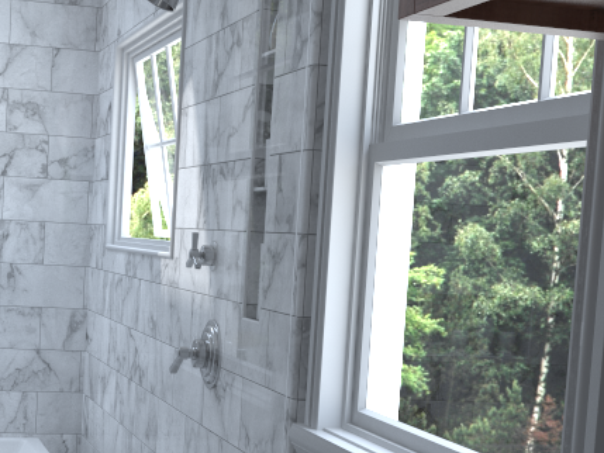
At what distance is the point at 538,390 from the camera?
12633 millimetres

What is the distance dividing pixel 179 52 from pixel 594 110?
5.38 m

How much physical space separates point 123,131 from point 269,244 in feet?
5.62

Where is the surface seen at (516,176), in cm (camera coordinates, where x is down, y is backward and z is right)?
(-49, -1316, 217)

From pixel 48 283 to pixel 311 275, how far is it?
4.43m

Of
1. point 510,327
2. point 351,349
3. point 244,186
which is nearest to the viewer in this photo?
point 351,349

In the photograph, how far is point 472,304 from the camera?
12970mm

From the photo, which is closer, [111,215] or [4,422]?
[4,422]

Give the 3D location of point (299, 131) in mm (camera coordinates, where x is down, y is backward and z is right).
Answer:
(-430, -5800, -18)

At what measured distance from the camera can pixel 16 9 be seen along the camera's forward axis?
7.23m

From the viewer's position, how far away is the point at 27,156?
6889 mm

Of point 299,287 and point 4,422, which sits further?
point 4,422

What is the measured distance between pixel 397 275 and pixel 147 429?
1.52 meters

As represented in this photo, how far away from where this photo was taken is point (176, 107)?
6726 millimetres

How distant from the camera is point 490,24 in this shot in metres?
1.28

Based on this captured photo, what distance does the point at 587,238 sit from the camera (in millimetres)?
1550

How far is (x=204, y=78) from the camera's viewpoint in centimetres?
628

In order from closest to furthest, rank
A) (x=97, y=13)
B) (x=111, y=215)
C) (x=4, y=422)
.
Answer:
1. (x=4, y=422)
2. (x=111, y=215)
3. (x=97, y=13)

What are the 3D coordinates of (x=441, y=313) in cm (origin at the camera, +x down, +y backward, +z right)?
(90, -1303, 142)

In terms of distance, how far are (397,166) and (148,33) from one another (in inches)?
90.9

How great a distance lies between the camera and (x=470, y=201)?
13206 mm

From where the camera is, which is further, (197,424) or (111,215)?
(111,215)

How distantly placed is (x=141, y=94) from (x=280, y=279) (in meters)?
2.04
